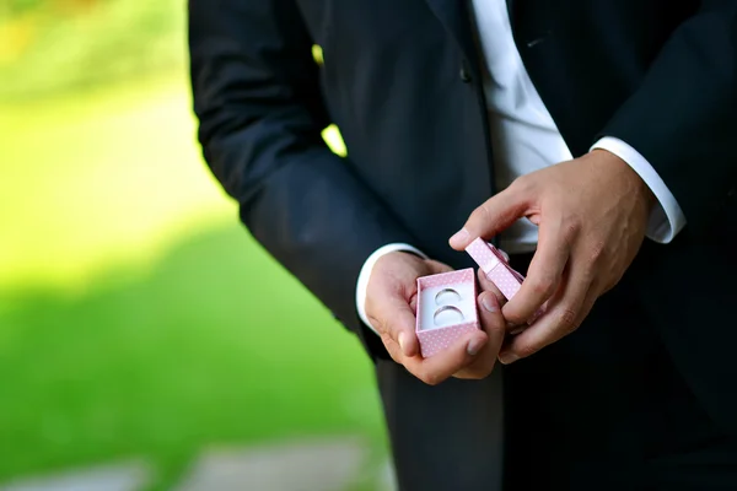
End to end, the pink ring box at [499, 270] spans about seven centimetres.
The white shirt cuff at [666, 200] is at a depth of ninety-two centimetres.
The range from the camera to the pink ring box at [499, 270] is ninety centimetres.
